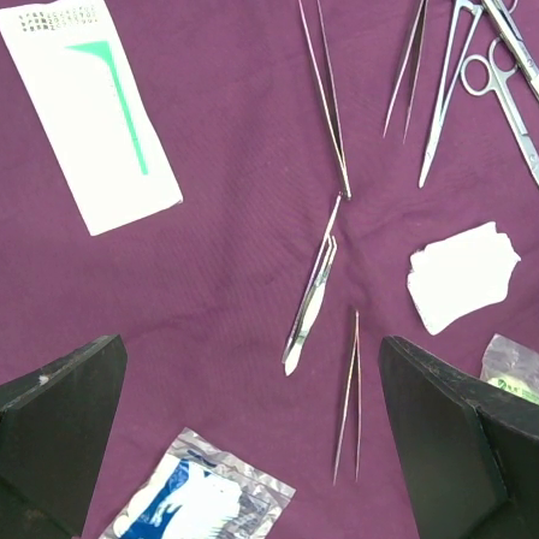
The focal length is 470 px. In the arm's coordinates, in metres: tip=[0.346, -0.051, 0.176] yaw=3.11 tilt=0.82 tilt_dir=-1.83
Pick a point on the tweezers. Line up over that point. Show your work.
Tweezers: at (412, 57)
Spot straight below the gripper: (201, 295)
Gap right in the image ≈ 0.143 m
Gap up in the image ≈ 0.158 m
Image right, in the arm's axes = (cos(yaw), sin(yaw)) = (cos(3.11), sin(3.11)) = (-1.000, 0.032)
Image up, in the arm's axes = (-sin(yaw), cos(yaw)) = (-0.032, -1.000)
Move = gap right × image right + gap up × image up = 0.143 × (-1.000, 0.032) + 0.158 × (-0.032, -1.000) = (-0.148, -0.153) m
New position = tip + move = (0.346, -0.051) + (-0.148, -0.153) = (0.198, -0.204) m
Distance to move = √((-0.148)² + (-0.153)²) = 0.213 m
Lined up to begin with (within 0.02 m)? 0.213 ≥ 0.02, so no
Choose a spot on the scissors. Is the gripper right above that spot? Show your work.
Scissors: at (497, 76)
Spot straight below the gripper: (201, 295)
Gap right in the image ≈ 0.210 m
Gap up in the image ≈ 0.151 m
Image right, in the arm's axes = (cos(yaw), sin(yaw)) = (cos(3.11), sin(3.11)) = (-1.000, 0.032)
Image up, in the arm's axes = (-sin(yaw), cos(yaw)) = (-0.032, -1.000)
Move = gap right × image right + gap up × image up = 0.210 × (-1.000, 0.032) + 0.151 × (-0.032, -1.000) = (-0.215, -0.144) m
New position = tip + move = (0.346, -0.051) + (-0.215, -0.144) = (0.131, -0.195) m
Distance to move = √((-0.215)² + (-0.144)²) = 0.259 m
Lined up (within 0.02 m)? 0.259 ≥ 0.02, so no
